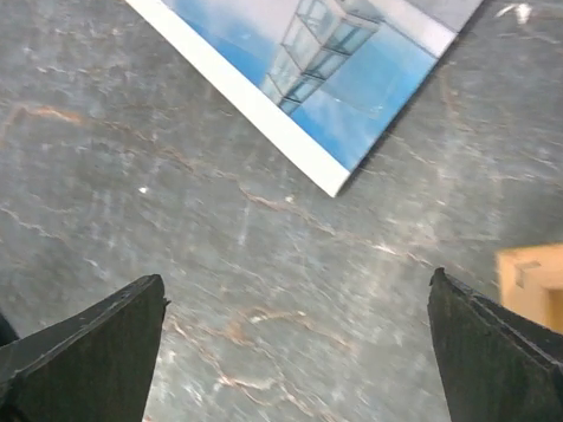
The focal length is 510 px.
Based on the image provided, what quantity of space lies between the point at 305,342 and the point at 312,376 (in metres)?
0.017

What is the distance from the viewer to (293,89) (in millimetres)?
249

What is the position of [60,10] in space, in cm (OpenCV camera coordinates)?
(-15.4, -14.0, 36.6)

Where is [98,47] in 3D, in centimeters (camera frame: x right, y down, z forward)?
(-11.9, -10.6, 34.0)

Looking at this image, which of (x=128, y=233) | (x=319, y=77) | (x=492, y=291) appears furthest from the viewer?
(x=128, y=233)

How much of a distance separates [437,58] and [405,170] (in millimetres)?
48

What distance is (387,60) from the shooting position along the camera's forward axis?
0.222 meters

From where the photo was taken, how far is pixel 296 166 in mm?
253

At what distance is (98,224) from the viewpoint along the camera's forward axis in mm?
335

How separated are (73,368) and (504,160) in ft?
0.565

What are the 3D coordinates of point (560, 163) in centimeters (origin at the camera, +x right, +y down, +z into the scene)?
(10.5, -1.8, 18.8)

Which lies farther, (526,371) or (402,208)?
(402,208)

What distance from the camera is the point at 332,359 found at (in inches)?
9.32

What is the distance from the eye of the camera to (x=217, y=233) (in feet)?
0.915

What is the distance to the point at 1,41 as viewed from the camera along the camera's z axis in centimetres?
40.7

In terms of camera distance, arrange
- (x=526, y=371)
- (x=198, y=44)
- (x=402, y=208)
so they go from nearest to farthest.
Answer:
1. (x=526, y=371)
2. (x=402, y=208)
3. (x=198, y=44)

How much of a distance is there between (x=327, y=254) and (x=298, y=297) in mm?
26

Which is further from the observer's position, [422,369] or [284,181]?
[284,181]

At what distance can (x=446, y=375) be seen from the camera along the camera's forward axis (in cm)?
12.5

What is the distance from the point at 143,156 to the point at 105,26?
94mm

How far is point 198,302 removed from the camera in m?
0.285

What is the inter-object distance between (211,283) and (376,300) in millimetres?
97

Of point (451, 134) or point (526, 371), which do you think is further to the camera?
point (451, 134)
